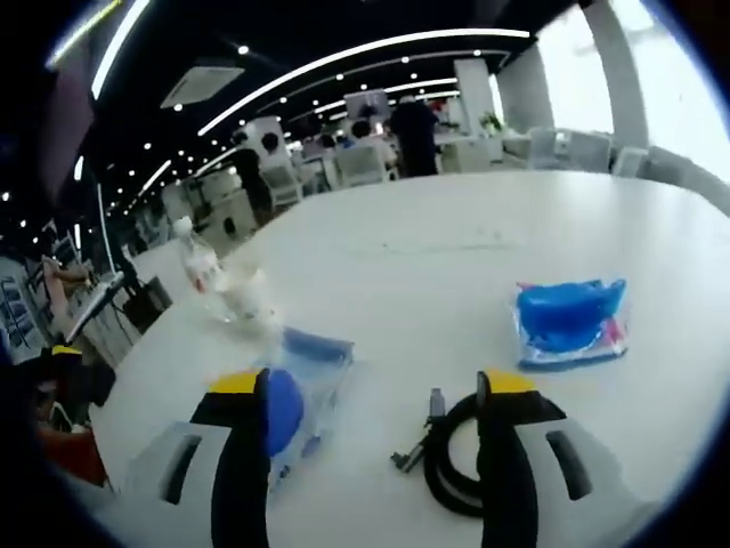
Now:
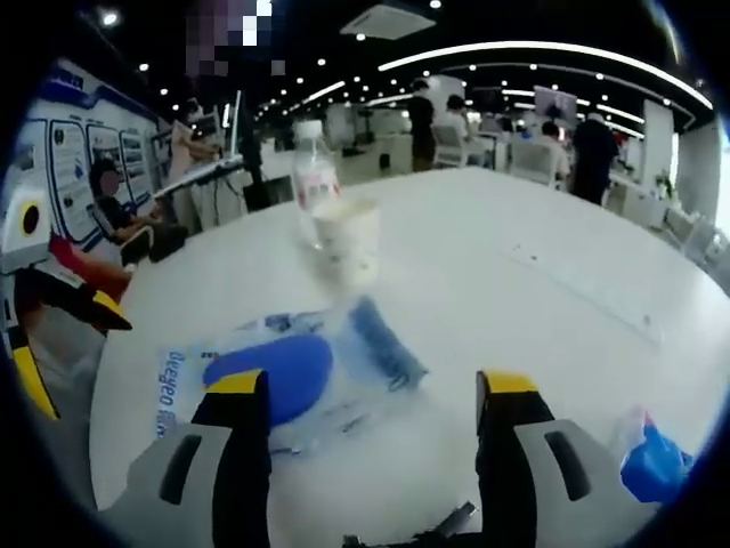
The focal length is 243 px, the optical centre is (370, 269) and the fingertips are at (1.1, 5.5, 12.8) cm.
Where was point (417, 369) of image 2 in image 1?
[346, 344]
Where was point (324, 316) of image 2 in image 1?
[265, 360]
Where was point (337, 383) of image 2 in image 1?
[306, 389]
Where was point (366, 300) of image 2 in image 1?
[289, 329]
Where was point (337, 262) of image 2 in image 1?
[252, 317]
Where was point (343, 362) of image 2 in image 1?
[300, 374]
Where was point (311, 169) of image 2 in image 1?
[197, 257]
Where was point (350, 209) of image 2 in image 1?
[242, 273]
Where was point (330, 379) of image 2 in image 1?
[301, 393]
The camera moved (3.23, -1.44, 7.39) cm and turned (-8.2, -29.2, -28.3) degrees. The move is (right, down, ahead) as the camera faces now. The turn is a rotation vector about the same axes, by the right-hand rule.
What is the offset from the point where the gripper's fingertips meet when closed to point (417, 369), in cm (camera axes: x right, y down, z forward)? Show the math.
Match in image 1: (346, 344)
Lens distortion: too large to triangulate
Depth by eye ≈ 13.5 cm
Right of the camera ≈ 2.8 cm
Down from the camera ≈ 6.0 cm
From the fingertips = (right, down, depth) - fingertips = (2.8, 6.0, 13.5) - (1.1, 5.5, 12.8) = (1.7, 0.5, 0.7) cm
Would the fingertips close on that exact spot? maybe
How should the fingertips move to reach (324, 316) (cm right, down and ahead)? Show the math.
Match in image 1: (265, 360)
Lens distortion: too large to triangulate
Depth by eye ≈ 21.0 cm
Right of the camera ≈ -4.1 cm
Down from the camera ≈ 4.2 cm
From the fingertips = (right, down, depth) - fingertips = (-4.1, 4.2, 21.0) - (1.1, 5.5, 12.8) = (-5.2, -1.3, 8.2) cm
Would the fingertips close on that exact spot? no
